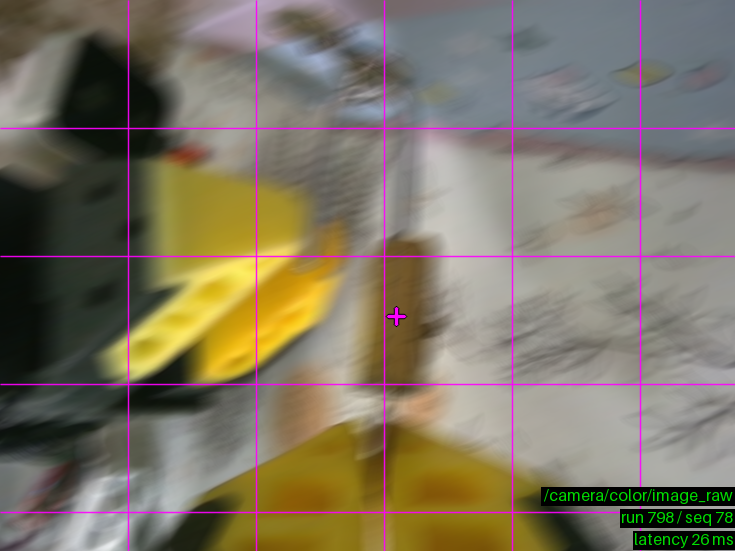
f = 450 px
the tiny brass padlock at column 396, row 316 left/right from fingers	right 0.3 centimetres
